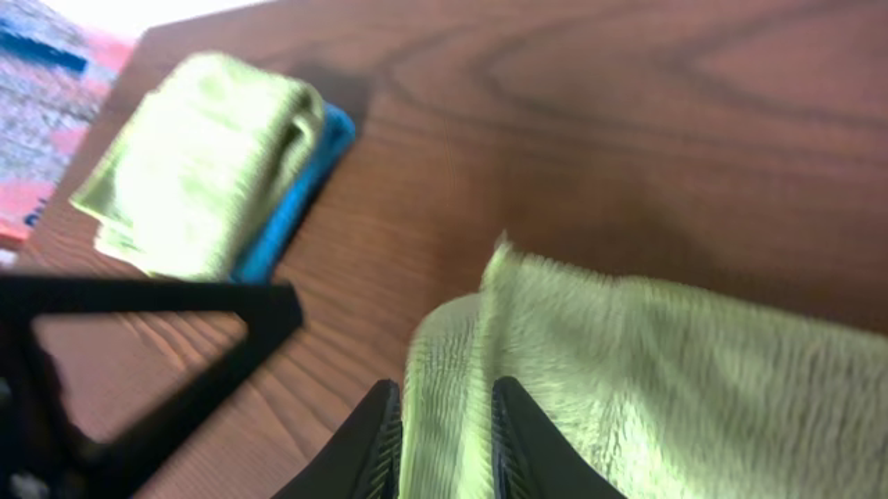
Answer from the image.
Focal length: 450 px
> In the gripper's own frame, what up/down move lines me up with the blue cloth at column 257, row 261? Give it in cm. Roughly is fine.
Go 6 centimeters down.
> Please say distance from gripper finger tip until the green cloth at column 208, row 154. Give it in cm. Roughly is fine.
approx 25 centimeters
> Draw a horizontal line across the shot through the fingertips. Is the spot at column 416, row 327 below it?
No.
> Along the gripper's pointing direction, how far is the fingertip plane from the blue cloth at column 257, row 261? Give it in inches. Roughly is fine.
The blue cloth at column 257, row 261: 8 inches.
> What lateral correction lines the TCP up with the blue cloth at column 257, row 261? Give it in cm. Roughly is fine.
12 centimeters to the left.
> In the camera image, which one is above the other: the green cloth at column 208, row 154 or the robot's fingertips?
In the camera image, the green cloth at column 208, row 154 is above the robot's fingertips.
